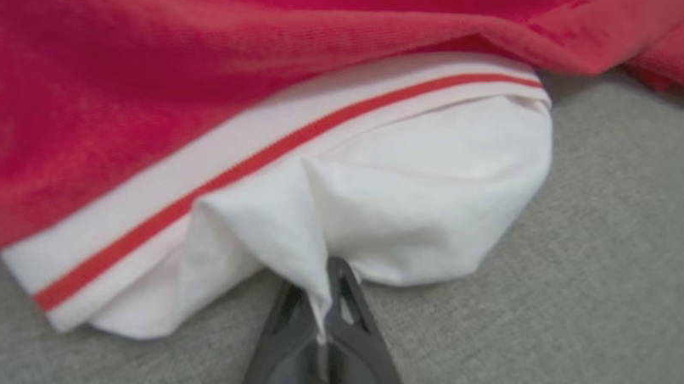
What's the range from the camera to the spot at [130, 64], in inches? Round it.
3 inches
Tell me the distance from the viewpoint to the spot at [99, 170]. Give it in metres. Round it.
0.08 metres
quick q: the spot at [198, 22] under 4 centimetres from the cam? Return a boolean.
false
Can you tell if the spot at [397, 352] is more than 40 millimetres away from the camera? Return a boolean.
true
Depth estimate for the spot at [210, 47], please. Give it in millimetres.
86 millimetres
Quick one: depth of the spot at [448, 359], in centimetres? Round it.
9 centimetres
